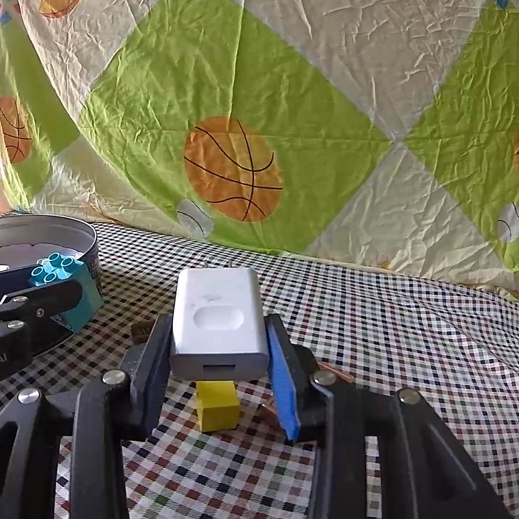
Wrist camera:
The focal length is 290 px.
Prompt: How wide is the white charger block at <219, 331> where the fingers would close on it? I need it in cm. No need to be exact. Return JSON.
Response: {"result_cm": 3}

